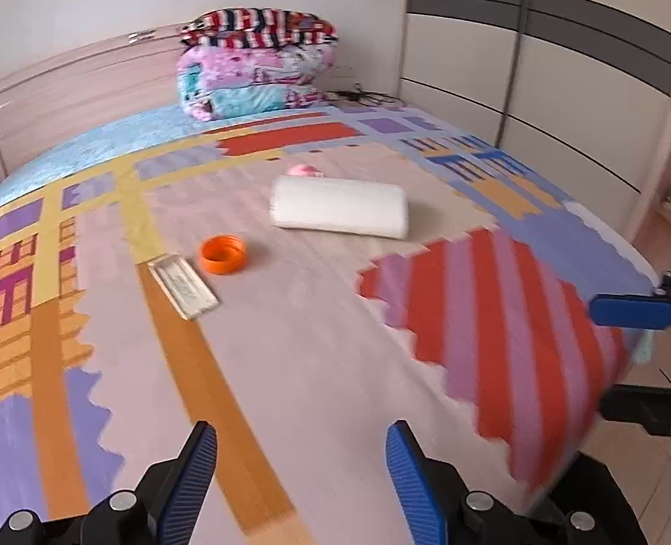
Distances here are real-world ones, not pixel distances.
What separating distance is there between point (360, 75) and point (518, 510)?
237.8 centimetres

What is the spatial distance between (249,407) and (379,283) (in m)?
0.120

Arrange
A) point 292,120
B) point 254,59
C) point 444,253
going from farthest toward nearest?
point 254,59
point 292,120
point 444,253

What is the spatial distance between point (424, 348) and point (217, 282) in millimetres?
136

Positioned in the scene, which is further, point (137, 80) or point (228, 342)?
point (137, 80)

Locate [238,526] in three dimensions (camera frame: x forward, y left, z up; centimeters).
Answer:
(12.1, 3.9, -10.4)

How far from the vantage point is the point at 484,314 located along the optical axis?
233 millimetres

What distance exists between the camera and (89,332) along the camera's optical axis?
0.618ft

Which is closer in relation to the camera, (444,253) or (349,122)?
(444,253)

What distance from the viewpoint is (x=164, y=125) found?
1.398 m

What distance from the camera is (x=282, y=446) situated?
15.3cm

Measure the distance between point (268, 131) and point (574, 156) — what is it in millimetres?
1641

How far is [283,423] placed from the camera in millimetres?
162

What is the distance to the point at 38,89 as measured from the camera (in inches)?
46.07

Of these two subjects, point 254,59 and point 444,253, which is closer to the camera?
point 444,253

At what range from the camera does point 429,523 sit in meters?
0.069

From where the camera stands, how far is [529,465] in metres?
0.154

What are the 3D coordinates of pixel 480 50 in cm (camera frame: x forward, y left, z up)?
(166.0, -80.8, 126.5)

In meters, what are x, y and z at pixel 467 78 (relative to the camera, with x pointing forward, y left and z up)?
(1.810, -0.760, 1.135)

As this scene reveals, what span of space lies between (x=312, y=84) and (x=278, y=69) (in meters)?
0.234

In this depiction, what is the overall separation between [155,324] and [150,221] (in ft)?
0.395

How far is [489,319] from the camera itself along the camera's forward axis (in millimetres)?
230

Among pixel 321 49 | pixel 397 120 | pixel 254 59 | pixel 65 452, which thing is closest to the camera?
pixel 65 452
